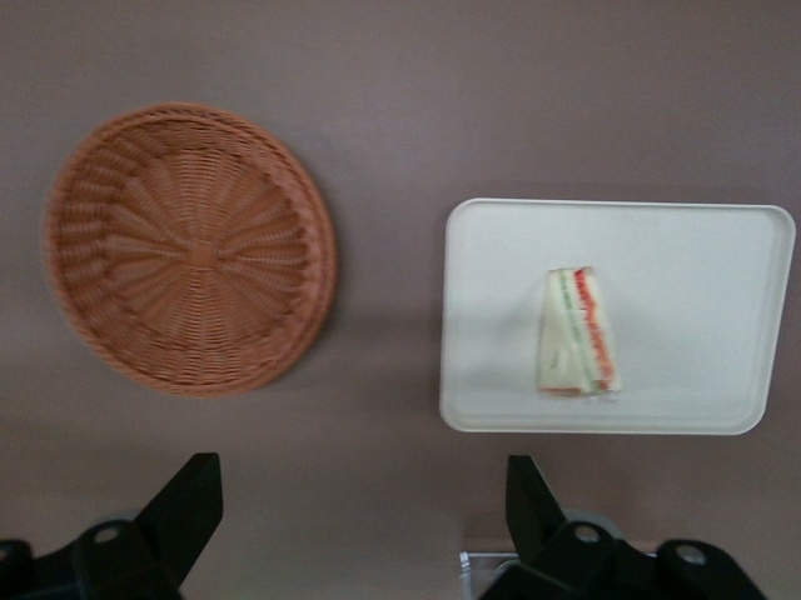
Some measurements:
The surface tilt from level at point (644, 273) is 0 degrees.
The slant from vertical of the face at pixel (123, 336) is 39 degrees.
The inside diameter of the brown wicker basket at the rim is 0.274 m.
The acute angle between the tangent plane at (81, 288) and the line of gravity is 33 degrees.
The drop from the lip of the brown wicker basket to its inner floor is 0.047 m.
